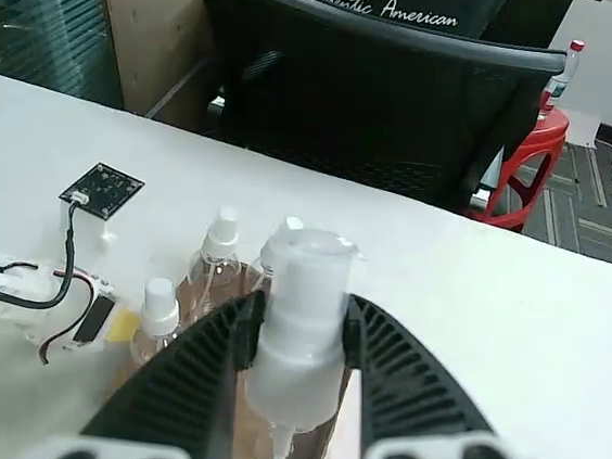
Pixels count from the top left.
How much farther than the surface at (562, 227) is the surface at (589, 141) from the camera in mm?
The depth of the surface at (589, 141) exceeds that of the surface at (562, 227) by 410 millimetres.

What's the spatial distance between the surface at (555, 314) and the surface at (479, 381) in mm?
Measured point to point, the surface at (555, 314) and the surface at (479, 381) are 133 millimetres apart.

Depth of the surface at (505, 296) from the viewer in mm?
From the lens, the surface at (505, 296) is about 529 millimetres away.

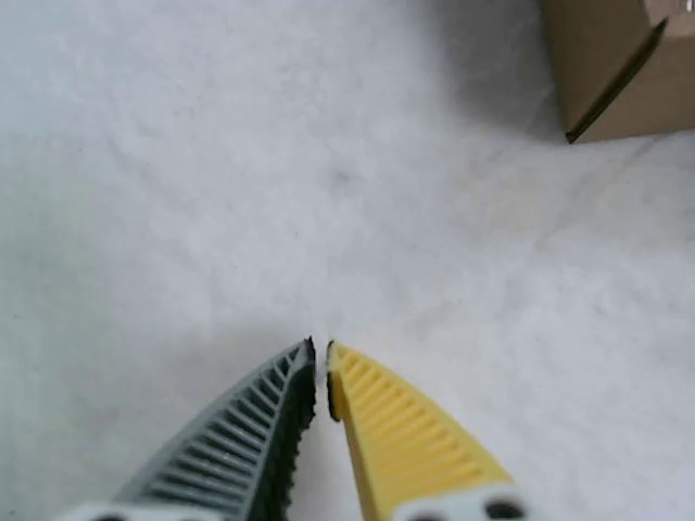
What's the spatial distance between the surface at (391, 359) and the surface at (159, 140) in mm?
Measured point to point, the surface at (391, 359) and the surface at (159, 140) are 128 millimetres apart.

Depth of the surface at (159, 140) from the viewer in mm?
From the lens, the surface at (159, 140) is about 203 millimetres away.

